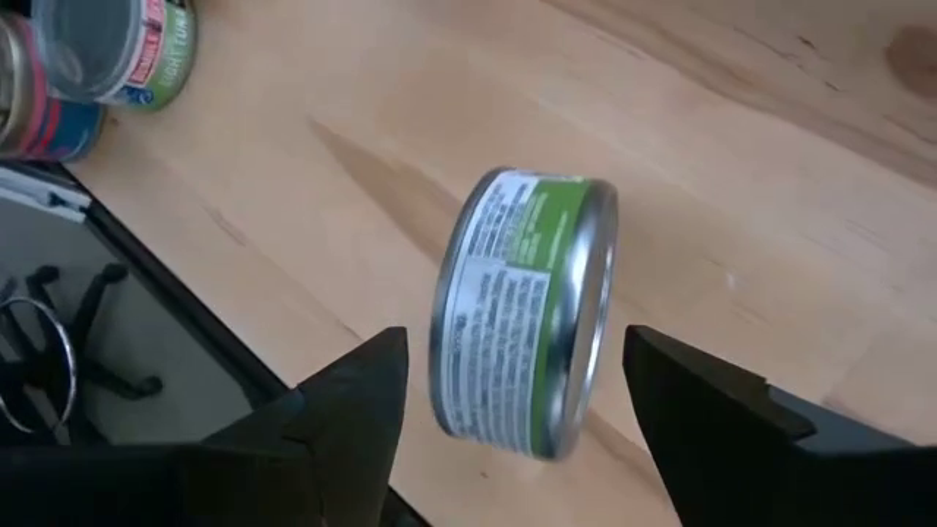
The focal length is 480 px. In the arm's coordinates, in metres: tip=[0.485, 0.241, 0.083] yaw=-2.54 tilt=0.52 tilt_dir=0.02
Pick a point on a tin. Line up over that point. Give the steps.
Tin: at (524, 273)
Spot straight below the gripper: (522, 345)
Offset right in the picture ≈ -0.001 m
Offset up in the picture ≈ 0.016 m
Picture right, in the arm's axes = (cos(yaw), sin(yaw)) = (cos(-2.54), sin(-2.54)) = (-0.824, -0.566)
Picture up, in the arm's axes = (-sin(yaw), cos(yaw)) = (0.566, -0.824)
Move = offset right * picture right + offset up * picture up = -0.001 * (-0.824, -0.566) + 0.016 * (0.566, -0.824) = (0.010, -0.013) m
Goal = tip + move = (0.485, 0.241) + (0.010, -0.013) = (0.495, 0.228) m
Length of the move = sqrt(0.010^2 + (-0.013)^2) = 0.016 m
Lined up to begin with (within 0.02 m)? 0.016 < 0.02, so yes
